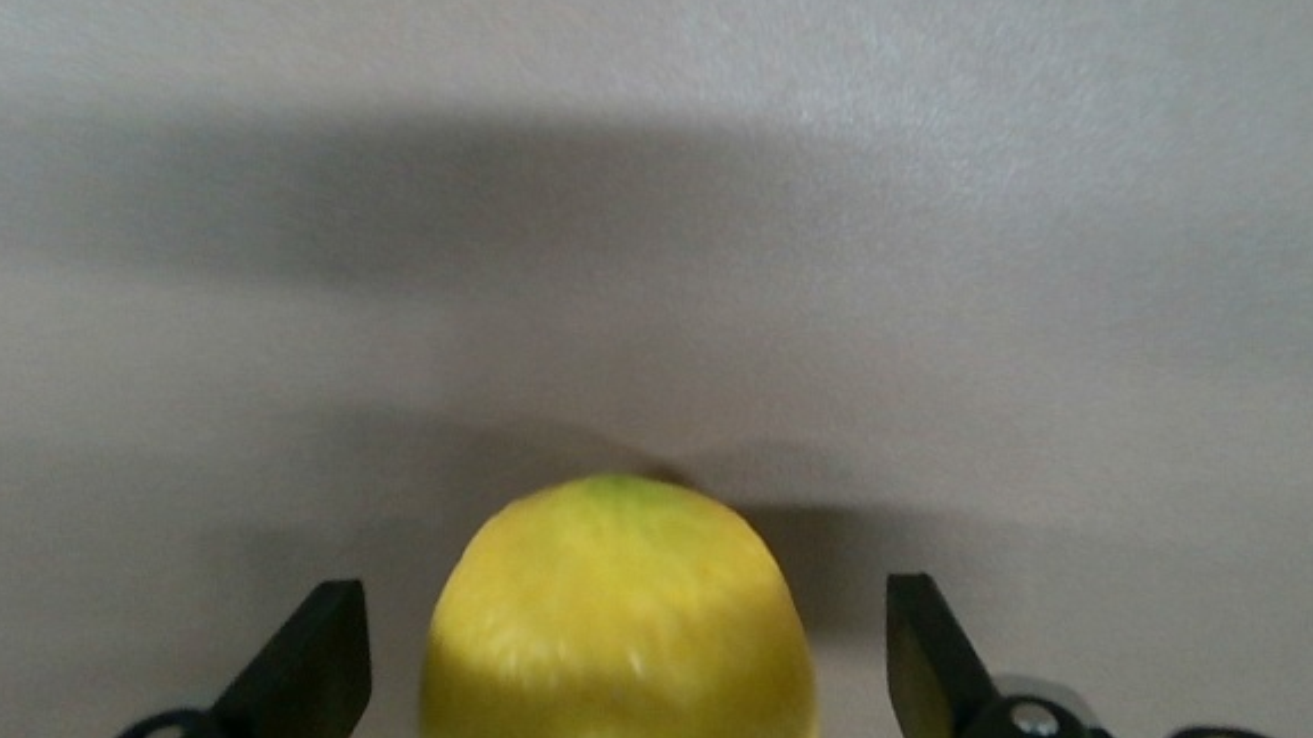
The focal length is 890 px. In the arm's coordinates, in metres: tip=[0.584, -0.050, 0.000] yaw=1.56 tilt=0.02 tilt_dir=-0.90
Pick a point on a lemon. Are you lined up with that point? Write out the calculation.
Lemon: pixel (618, 663)
Spot straight below the gripper: (629, 588)
Gap right in the image ≈ 0.002 m
Gap up in the image ≈ 0.012 m (measured in the arm's xy plane; from this camera angle, the point appears below the landing spot)
Image right, in the arm's axes = (cos(yaw), sin(yaw)) = (cos(1.56), sin(1.56)) = (0.011, 1.000)
Image up, in the arm's axes = (-sin(yaw), cos(yaw)) = (-1.000, 0.011)
Move = gap right × image right + gap up × image up = 0.002 × (0.011, 1.000) + 0.012 × (-1.000, 0.011) = (-0.012, 0.002) m
Goal = tip + move = (0.584, -0.050) + (-0.012, 0.002) = (0.572, -0.048) m
Distance to move = √((-0.012)² + 0.002²) = 0.012 m
Lined up (within 0.02 m)? 0.012 < 0.02, so yes
